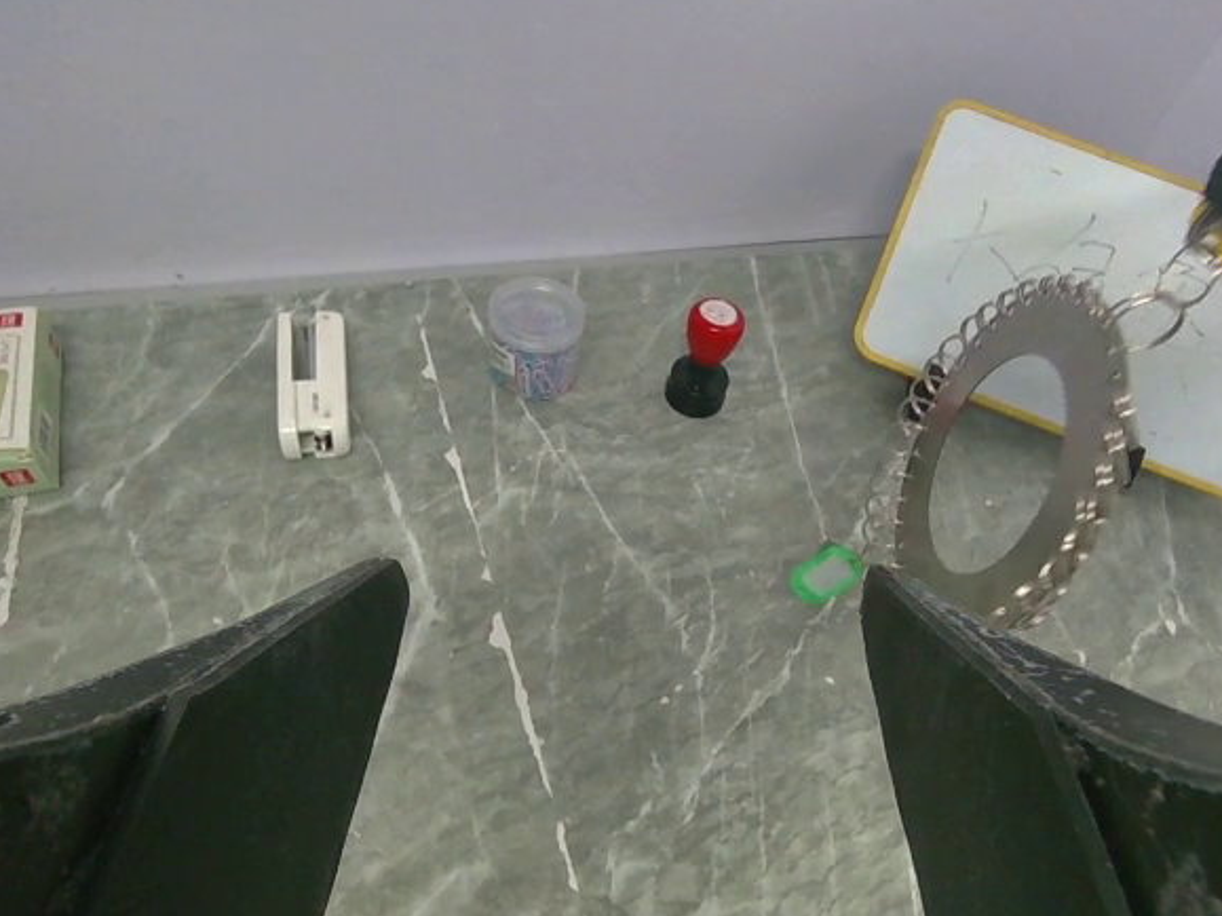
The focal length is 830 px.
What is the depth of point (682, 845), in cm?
38.2
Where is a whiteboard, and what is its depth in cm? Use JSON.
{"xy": [1012, 201], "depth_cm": 59.6}
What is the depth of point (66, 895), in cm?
6.9
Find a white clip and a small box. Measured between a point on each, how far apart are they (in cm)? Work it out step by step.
White clip: pixel (313, 349), depth ≈ 49.4 cm
Small box: pixel (26, 351), depth ≈ 44.1 cm
Difference in the image plane ≈ 13.4 cm
Depth difference = 49.4 − 44.1 = 5.3 cm
Total distance = √(difference in the image plane² + depth difference²) = √(13.4² + 5.3²) = 14.4 cm
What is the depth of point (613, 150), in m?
0.600
